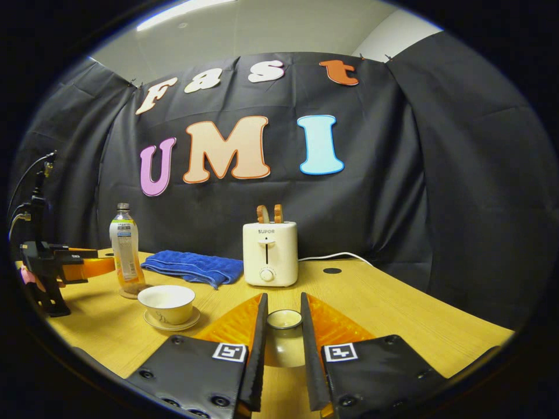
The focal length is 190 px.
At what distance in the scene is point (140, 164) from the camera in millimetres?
757

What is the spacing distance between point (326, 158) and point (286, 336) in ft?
2.303

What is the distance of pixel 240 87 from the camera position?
0.776 metres

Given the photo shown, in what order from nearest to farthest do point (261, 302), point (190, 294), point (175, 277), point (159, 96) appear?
point (261, 302) < point (190, 294) < point (175, 277) < point (159, 96)

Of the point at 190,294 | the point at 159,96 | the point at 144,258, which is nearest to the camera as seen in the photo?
the point at 190,294

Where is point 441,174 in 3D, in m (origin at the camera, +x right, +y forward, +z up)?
(0.547, 0.449, 0.142)

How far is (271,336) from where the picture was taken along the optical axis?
0.100m

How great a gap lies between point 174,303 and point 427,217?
776 mm

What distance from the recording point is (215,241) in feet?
2.464

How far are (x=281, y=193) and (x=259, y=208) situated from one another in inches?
8.49

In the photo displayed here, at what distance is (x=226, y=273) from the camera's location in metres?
0.483

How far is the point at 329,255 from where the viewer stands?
673mm

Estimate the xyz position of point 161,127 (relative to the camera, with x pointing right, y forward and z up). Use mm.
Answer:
(-628, 758, 496)

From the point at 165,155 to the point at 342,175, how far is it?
2.616 feet

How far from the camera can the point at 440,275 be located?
0.427 meters

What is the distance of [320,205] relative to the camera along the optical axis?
678 millimetres

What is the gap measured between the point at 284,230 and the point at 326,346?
370mm

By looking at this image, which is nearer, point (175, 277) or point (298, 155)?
point (175, 277)

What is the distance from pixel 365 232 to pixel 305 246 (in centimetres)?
23.5

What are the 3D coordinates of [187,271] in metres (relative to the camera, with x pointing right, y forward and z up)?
(-0.263, 0.457, -0.196)

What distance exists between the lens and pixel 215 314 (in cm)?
28.3

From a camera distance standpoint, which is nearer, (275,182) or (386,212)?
(386,212)
